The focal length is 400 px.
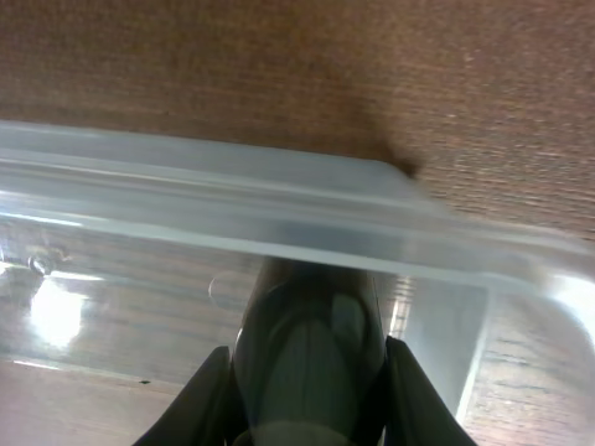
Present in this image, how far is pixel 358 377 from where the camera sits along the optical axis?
0.074 metres

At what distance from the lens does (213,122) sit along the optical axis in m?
0.142

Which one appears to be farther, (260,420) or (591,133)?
(591,133)

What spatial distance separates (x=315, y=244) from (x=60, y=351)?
13.5 centimetres

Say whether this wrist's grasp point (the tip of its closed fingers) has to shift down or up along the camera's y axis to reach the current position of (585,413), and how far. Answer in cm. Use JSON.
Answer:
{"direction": "down", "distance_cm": 4.0}

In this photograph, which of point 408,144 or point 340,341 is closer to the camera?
point 340,341

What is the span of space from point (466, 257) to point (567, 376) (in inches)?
2.49

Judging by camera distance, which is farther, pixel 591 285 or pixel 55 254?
pixel 55 254

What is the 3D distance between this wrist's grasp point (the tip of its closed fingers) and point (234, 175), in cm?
7.2

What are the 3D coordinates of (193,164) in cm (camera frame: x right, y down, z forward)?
(-3.7, -2.1, 14.2)

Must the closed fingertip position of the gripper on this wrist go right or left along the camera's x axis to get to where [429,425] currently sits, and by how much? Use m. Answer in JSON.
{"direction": "right", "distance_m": 0.023}

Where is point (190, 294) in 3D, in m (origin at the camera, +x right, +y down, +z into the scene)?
(-0.045, 0.030, 0.167)

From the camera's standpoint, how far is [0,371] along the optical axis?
193 mm

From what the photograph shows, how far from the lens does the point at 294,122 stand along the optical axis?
140 mm

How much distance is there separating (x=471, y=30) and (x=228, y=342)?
0.147 metres

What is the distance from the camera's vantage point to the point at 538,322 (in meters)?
0.147

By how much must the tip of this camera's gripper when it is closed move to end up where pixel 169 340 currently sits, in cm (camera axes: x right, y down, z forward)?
(-5.3, 1.7, 8.1)

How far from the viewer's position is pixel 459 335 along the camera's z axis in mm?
151

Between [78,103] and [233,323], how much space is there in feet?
0.345

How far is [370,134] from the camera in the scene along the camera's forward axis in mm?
139

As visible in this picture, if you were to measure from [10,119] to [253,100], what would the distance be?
0.096 metres

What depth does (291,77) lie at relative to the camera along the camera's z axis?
0.443 feet

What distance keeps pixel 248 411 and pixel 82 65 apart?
13.3 centimetres

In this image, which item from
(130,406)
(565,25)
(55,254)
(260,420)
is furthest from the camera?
(130,406)

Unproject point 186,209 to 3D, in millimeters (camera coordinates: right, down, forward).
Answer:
(-42, -5, 150)

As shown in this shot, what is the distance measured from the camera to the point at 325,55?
0.432ft

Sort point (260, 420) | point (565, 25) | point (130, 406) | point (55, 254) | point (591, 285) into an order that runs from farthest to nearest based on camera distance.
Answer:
1. point (130, 406)
2. point (55, 254)
3. point (591, 285)
4. point (565, 25)
5. point (260, 420)
